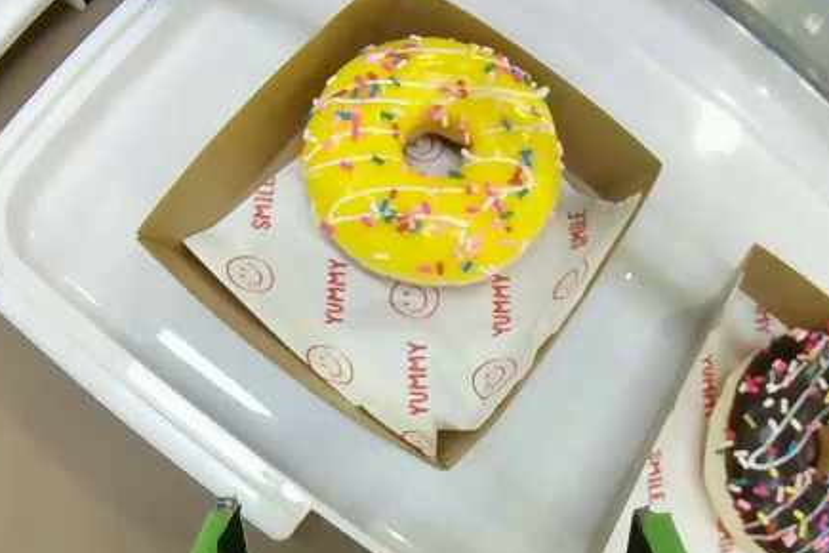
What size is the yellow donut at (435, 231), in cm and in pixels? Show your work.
True size: about 9.0 cm
Edges: (304, 148), (560, 174)
Size in the image = sqrt((560 - 304)^2 + (174 - 148)^2) = 257 px
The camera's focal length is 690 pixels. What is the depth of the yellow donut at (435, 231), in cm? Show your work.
Depth = focal length * true size / size in the image = 690 * 9.0 / 257 = 24.2 cm
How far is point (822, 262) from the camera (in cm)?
27.7
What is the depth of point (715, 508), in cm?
24.7
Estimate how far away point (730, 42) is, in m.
0.28
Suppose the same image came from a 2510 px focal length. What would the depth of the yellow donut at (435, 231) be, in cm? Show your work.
Depth = focal length * true size / size in the image = 2510 * 9.0 / 257 = 87.9 cm
